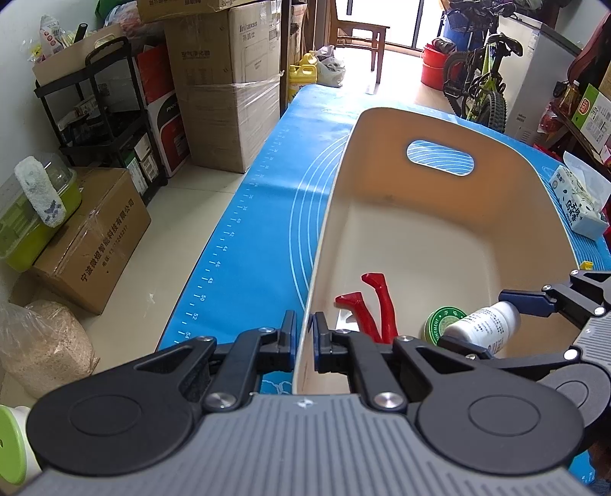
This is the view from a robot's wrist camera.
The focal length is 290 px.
Q1. Compute the depth difference, the point at <138, 176> minus the point at <393, 206>. Report lengths in m. Number only.
A1. 0.519

Q2. Compute the depth difference, the point at <107, 72> minus the point at <281, 182>. Report lengths in m. Number only.
A2. 0.281

Q3. Compute the depth difference, the point at <123, 320> minus the point at <395, 194>. Report lengths in m. Number only.
A3. 0.349

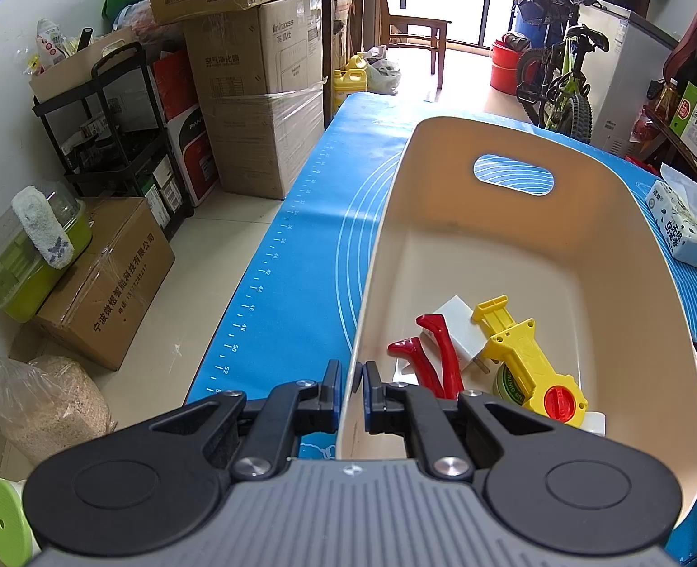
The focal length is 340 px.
Q4. Compute the depth difference, the point at <452, 85> minus the point at <231, 107>. Report lengths in m. Number only.
A4. 0.939

Q5. Compute the depth difference, the point at <562, 308> minus the point at <503, 353>. Report lengths in m. Number only.
A5. 0.062

Q6. Compute the depth difference, the point at <192, 142> minus the point at <284, 397>. Report lengths in m. Number only.
A6. 0.811

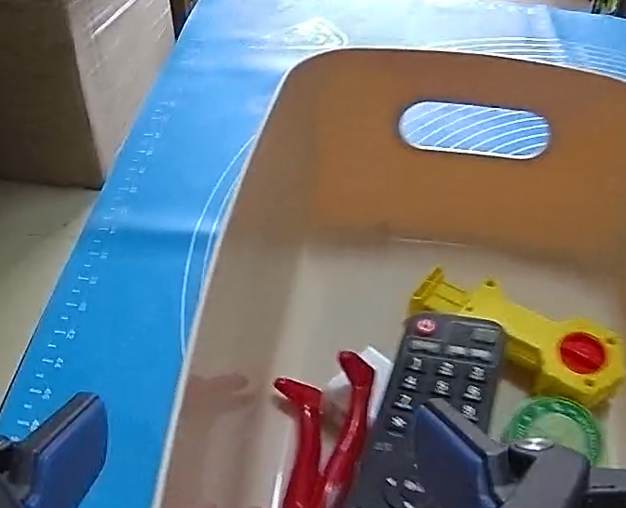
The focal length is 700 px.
Q7. Compute the depth difference, the point at <55, 173> minus the point at <346, 166>. Report lengths in m. Number only.
A7. 0.736

Q8. Compute the depth difference, the point at <547, 29> minus the point at <270, 217>. Report lengths in m. Number only.
A8. 0.279

Q9. Compute the depth difference, the point at <44, 162> minus the point at <624, 494>. Report lengths in m. Number only.
A9. 1.009

